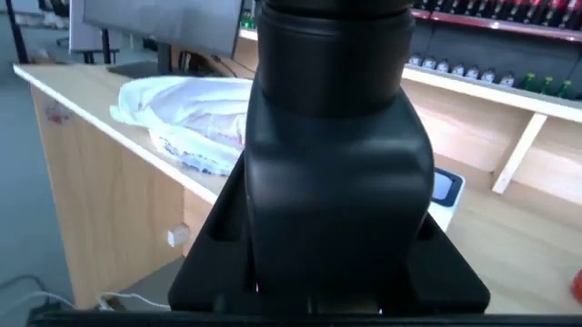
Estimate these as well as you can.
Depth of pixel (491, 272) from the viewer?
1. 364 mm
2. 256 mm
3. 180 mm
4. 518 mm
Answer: 1. 364 mm
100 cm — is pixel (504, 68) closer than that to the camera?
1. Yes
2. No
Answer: 2. No
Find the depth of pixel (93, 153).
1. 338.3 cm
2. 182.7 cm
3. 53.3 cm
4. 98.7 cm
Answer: 4. 98.7 cm
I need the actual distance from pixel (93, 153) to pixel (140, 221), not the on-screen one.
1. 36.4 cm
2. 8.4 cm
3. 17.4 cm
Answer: 1. 36.4 cm
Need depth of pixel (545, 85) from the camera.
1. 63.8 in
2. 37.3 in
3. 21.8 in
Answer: 1. 63.8 in
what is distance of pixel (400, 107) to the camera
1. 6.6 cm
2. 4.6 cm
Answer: 1. 6.6 cm
